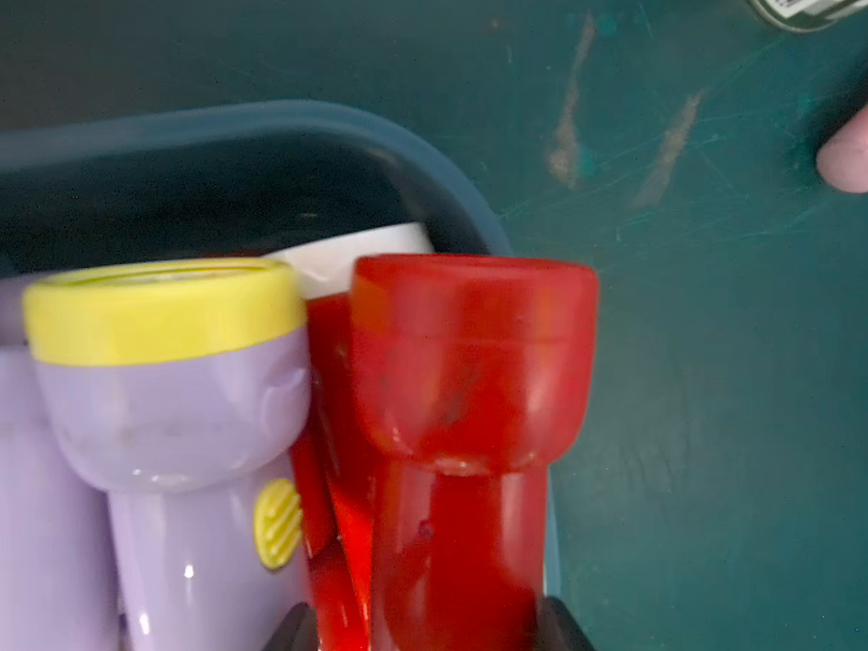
Q: What's the straight-line gap from fingertip to the red flashlight @ <457, 395>? Round it. Say it as you would aloud.
A: four centimetres
